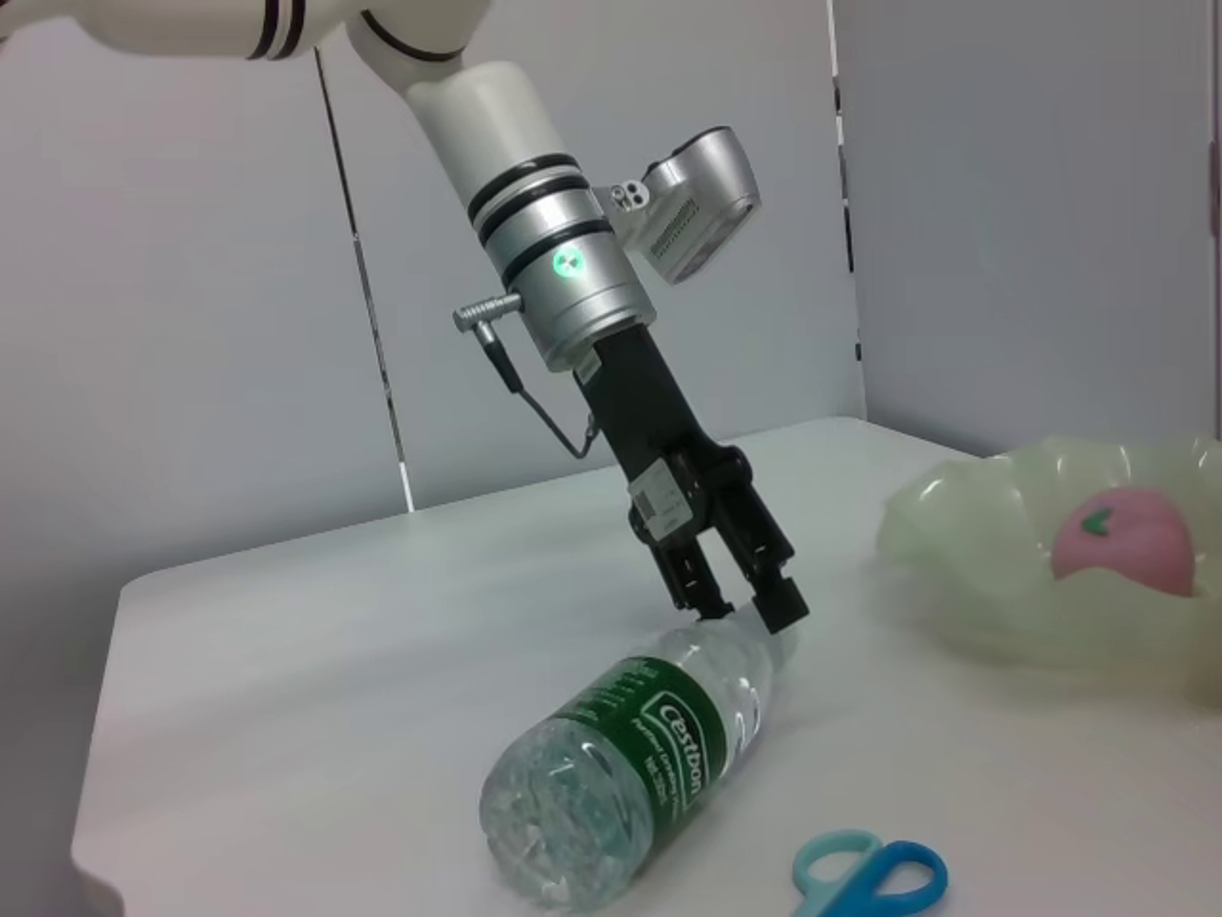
### Of the two sideways gaps around the scissors, is the gap to the left border the larger one?
yes

### To set a cup at the far right of the pair in the image, next to which object should it go, the bottle seen at (608, 774) or the scissors?
the scissors

